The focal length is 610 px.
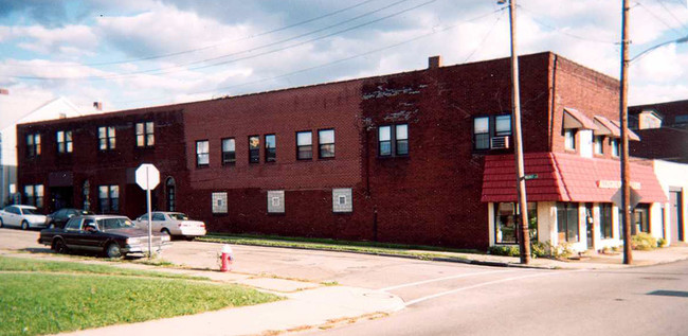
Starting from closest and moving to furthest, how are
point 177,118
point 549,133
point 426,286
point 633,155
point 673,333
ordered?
point 673,333 → point 426,286 → point 549,133 → point 177,118 → point 633,155

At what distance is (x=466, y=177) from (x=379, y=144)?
16.9 feet

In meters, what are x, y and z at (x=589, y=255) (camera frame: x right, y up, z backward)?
(10.89, -3.90, -26.98)

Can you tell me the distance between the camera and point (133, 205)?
41.2m

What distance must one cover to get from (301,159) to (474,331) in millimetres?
24050

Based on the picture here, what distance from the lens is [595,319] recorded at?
11.1 meters

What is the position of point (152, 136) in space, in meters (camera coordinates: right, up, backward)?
(-12.58, 2.09, -40.00)

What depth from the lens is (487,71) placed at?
27281 millimetres

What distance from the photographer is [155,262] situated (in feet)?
67.5

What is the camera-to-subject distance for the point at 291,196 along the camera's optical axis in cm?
3366

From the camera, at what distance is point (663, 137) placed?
50094 millimetres

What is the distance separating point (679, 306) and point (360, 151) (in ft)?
66.0

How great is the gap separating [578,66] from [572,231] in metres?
7.72

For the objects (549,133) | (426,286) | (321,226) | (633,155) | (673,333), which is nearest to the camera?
(673,333)

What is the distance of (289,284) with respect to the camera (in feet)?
53.9

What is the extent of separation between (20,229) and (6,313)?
3096 cm

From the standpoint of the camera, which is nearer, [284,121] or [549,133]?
[549,133]

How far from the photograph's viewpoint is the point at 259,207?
34938 millimetres

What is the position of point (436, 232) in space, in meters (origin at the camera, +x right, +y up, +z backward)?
(4.35, -3.03, -28.53)

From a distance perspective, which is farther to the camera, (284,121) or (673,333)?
(284,121)

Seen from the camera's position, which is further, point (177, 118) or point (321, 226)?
point (177, 118)

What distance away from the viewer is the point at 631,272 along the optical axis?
2017 cm

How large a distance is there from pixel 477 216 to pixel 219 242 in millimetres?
12844
